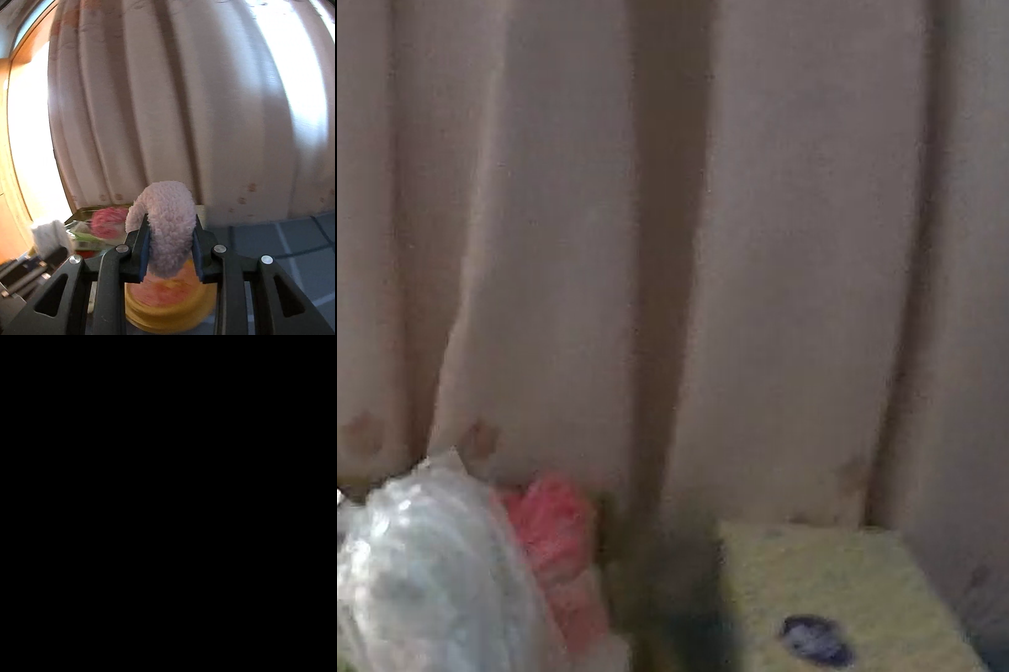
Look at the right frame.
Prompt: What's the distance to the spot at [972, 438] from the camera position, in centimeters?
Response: It's 33.2 centimeters away.

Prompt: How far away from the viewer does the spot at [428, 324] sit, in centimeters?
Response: Its depth is about 31.5 centimeters.

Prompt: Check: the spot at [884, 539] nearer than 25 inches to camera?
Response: yes

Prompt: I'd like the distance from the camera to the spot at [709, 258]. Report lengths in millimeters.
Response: The spot at [709, 258] sits about 306 millimeters away.

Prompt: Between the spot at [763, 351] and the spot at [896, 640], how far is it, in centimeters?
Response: 12.7 centimeters or so.

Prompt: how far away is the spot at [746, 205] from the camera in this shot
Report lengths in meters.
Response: 0.299 meters.

